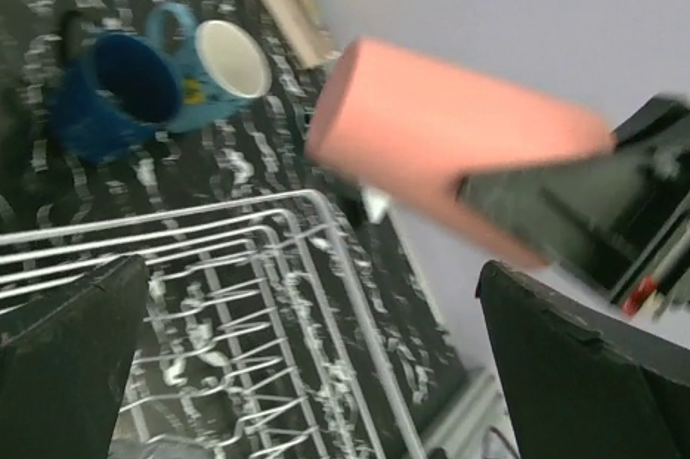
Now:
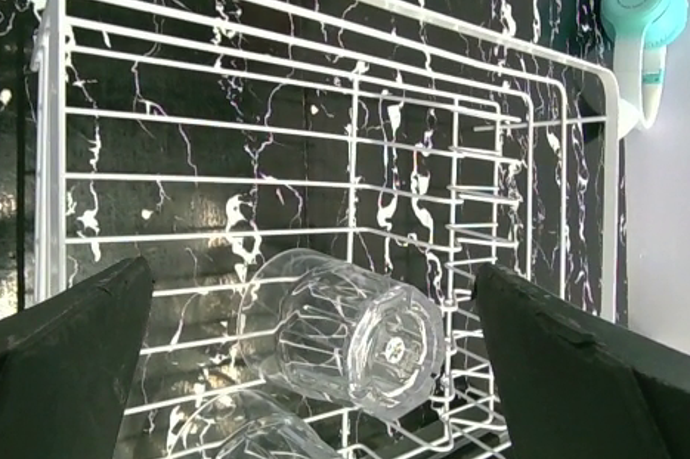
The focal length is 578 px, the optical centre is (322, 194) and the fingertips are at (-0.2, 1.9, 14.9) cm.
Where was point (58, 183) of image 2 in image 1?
out of view
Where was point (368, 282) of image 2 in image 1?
[129, 454]
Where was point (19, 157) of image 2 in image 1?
out of view
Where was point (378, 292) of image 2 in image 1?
out of view
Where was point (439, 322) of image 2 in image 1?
out of view
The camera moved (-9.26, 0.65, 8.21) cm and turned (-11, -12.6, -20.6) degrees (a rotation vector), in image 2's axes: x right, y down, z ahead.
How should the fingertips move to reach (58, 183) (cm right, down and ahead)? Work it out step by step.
Match in image 1: out of view, so can't triangulate
Estimated depth ≈ 17.6 cm
Right of the camera = (x − centre x) × depth ÷ focal length = (58 − 322) × 17.6 ÷ 578 = -8.0 cm
Down from the camera = (y − centre y) × depth ÷ focal length = (183 − 194) × 17.6 ÷ 578 = -0.3 cm
From the fingertips = (right, down, depth) − fingertips = (-8.0, -0.3, 17.6) − (-0.2, 1.9, 14.9) = (-7.8, -2.2, 2.7) cm
Is that point where the fingertips would close? no
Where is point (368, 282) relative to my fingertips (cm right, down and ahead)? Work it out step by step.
Match in image 1: (129, 454)
Lens distortion: small
Without the rotation = (129, 454) rotated by (11, 12.6, 20.6) degrees = (216, 268)
Shift in x = 216 − 368 = -152 px
Pixels from centre = 216 − 322 = -106 px
Depth = (focal length × move right − pixels from centre × move ahead) ÷ shift = (578 × (-9.26) − (-106) × 8.21) ÷ (-152) = (-5352.28 − (-870.26)) ÷ (-152) = -4482.02 ÷ (-152) = 29.5 cm
Right of the camera = (x − centre x) × depth ÷ focal length = (368 − 322) × 29.5 ÷ 578 = 2.3 cm
Down from the camera = (y − centre y) × depth ÷ focal length = (282 − 194) × 29.5 ÷ 578 = 4.5 cm
From the fingertips = (right, down, depth) − fingertips = (2.3, 4.5, 29.5) − (-0.2, 1.9, 14.9) = (2.5, 2.6, 14.6) cm
Is that point where the fingertips would close? no
